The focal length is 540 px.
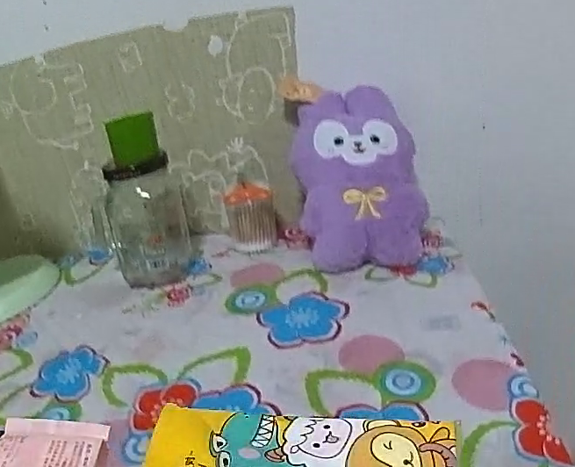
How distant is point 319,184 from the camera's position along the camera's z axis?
583 mm

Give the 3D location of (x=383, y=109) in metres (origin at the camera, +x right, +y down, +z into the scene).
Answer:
(0.109, -0.148, 0.616)

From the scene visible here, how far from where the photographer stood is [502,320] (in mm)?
771

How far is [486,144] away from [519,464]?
0.471 metres

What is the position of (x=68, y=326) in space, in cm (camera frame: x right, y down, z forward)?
(-23.2, 9.0, 53.2)

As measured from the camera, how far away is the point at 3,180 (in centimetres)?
68.8

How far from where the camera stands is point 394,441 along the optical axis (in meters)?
0.104

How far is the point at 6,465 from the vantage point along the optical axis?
13.2 cm

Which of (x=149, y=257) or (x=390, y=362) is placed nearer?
(x=390, y=362)

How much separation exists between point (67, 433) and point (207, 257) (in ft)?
1.657

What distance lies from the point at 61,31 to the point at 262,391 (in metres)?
0.518

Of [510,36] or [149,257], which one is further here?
[510,36]

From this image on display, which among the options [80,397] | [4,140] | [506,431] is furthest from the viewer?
[4,140]

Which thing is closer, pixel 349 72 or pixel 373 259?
pixel 373 259

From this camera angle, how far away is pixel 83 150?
2.226 ft

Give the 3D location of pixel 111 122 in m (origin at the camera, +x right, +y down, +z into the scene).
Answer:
(-0.180, -0.123, 0.541)

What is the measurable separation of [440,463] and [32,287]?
61.7 centimetres

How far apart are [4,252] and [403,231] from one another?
1.845 feet

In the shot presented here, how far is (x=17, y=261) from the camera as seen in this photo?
0.678 m

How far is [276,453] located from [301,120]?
0.550 metres

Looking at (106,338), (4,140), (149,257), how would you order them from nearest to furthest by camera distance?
(106,338) < (149,257) < (4,140)

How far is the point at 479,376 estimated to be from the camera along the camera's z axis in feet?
1.280

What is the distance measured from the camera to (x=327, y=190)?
57.4cm
